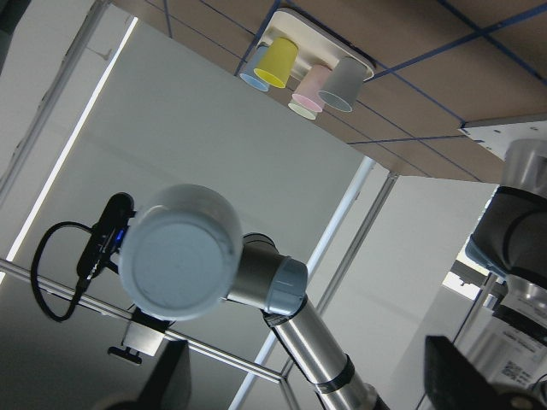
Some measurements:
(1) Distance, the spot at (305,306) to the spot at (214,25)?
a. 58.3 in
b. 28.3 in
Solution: b
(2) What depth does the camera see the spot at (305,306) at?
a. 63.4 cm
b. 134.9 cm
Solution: a
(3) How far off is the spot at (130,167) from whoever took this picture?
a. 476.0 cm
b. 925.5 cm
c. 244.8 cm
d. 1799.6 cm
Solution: c
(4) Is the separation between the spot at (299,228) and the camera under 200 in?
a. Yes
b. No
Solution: a
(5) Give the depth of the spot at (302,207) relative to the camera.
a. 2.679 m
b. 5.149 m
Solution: a
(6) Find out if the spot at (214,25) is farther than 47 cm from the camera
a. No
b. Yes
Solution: b
